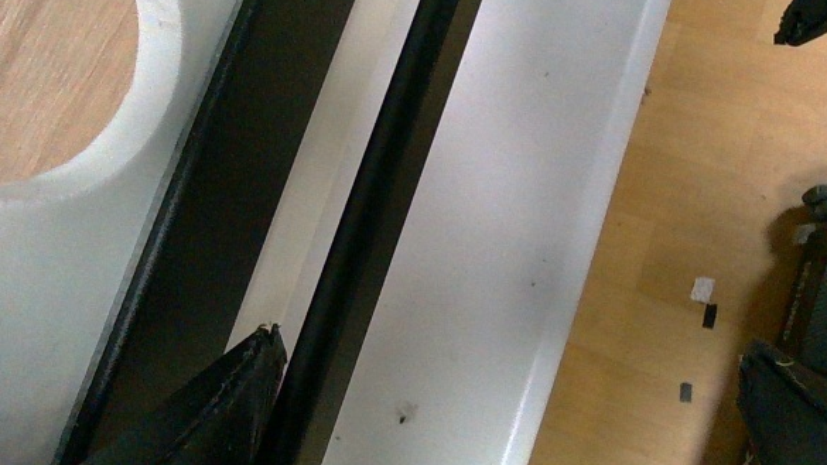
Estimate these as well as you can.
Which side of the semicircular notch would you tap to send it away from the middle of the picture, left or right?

right

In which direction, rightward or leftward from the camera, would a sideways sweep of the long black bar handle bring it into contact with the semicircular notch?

leftward

